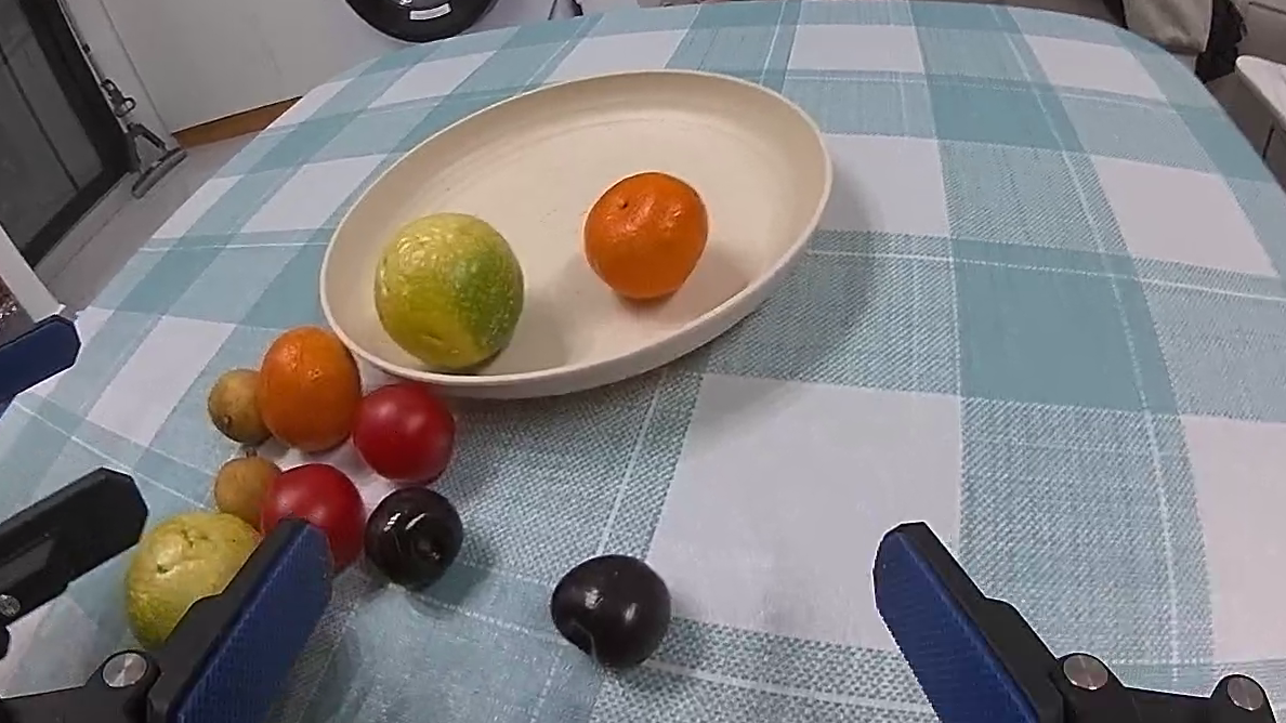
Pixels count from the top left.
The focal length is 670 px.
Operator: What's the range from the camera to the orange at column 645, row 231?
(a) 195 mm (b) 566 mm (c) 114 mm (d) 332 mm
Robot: a
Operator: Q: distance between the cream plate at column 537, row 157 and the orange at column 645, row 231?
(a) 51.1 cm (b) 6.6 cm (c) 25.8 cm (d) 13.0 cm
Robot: d
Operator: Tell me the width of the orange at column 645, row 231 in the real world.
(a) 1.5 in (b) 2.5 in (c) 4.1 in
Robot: a
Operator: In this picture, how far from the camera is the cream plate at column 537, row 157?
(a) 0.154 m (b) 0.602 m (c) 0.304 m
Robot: c
